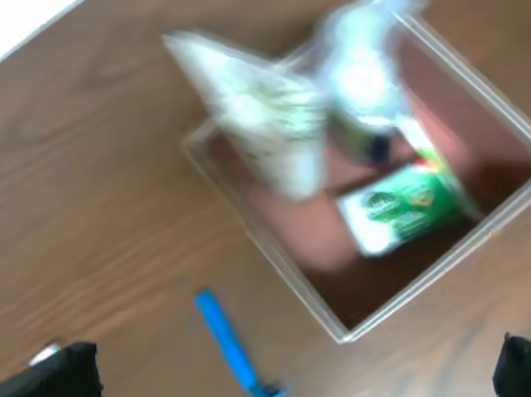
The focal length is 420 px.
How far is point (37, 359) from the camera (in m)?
0.395
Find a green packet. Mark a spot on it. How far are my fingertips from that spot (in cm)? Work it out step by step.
Where the fingertips would meet: at (285, 361), depth ≈ 9.5 cm
Green packet: at (416, 200), depth ≈ 34.5 cm
Ahead = object depth - fingertip depth = 34.5 - 9.5 = 25.0 cm
Right of the fingertips ≈ 10.6 cm
Down from the fingertips ≈ -4.5 cm
Total distance = √(ahead² + right² + down²) = √(25.0² + 10.6² + (-4.5)²) = 27.5 cm
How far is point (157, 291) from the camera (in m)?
0.392
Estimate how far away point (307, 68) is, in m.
0.331
